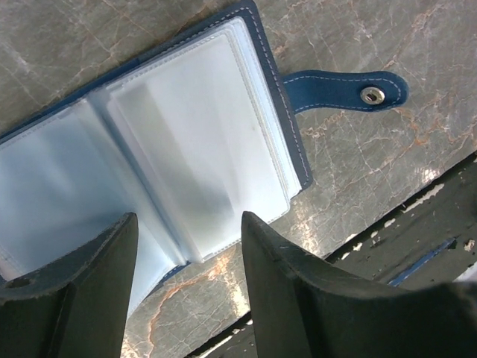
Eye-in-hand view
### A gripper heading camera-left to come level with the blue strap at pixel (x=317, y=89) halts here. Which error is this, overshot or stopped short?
overshot

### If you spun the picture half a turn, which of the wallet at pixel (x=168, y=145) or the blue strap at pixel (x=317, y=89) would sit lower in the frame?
the blue strap

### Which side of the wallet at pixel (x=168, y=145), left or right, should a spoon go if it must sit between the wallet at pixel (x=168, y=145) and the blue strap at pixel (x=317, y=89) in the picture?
right

